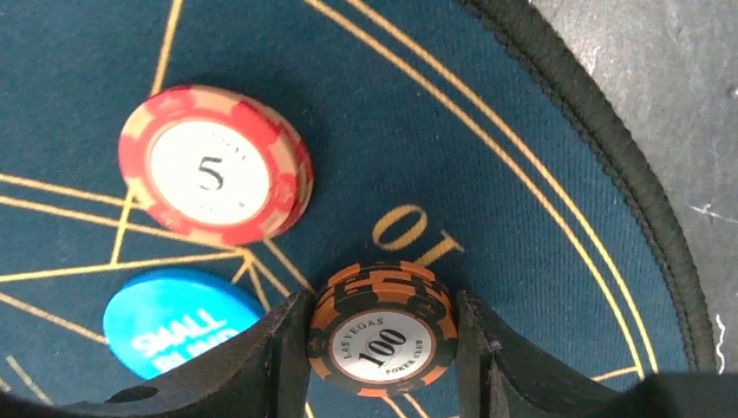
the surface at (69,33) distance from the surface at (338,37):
0.058 meters
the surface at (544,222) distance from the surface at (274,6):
0.083 meters
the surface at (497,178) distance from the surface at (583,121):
0.024 meters
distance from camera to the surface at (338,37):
0.112 meters
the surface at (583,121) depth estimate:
0.118 meters
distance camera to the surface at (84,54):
0.119 meters
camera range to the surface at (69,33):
0.116 meters
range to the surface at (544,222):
0.132 meters
